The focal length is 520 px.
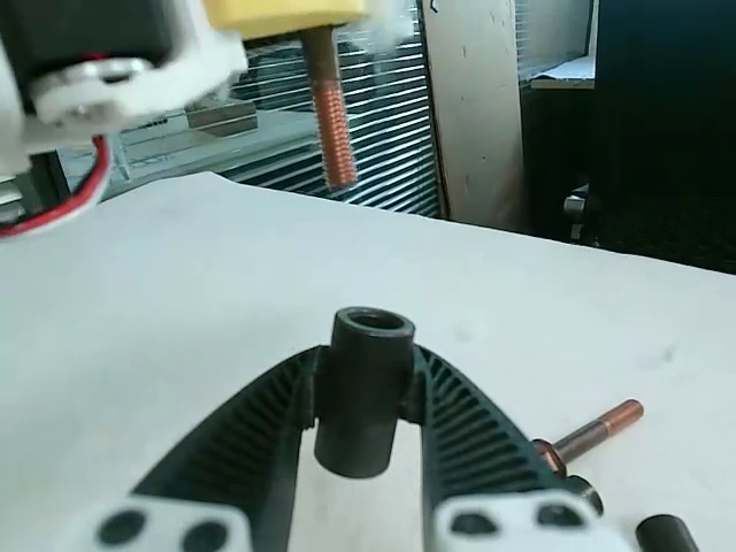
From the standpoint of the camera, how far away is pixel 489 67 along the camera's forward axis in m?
1.317

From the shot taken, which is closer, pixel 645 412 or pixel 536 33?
pixel 645 412

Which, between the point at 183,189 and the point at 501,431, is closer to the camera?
the point at 501,431

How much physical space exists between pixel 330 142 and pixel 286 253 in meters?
0.350

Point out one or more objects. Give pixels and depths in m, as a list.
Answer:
- black sleeve (362,431): 0.119 m

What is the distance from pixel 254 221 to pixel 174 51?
0.498 meters

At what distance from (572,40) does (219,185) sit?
5.450ft

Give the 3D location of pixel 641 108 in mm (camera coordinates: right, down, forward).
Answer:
(338, -216, 669)

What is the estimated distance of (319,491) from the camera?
0.234 m

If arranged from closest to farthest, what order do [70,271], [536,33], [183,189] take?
[70,271] < [183,189] < [536,33]

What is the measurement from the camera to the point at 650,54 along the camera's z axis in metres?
0.635

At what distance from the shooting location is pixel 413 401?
0.117 metres

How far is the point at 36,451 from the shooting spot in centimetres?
26.8

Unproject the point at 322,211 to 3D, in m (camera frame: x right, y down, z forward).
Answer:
(-0.063, -0.075, 0.588)

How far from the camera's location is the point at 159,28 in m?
0.084

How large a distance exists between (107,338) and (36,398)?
0.066m

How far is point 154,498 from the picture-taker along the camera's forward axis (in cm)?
7.7

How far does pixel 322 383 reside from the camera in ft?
0.398
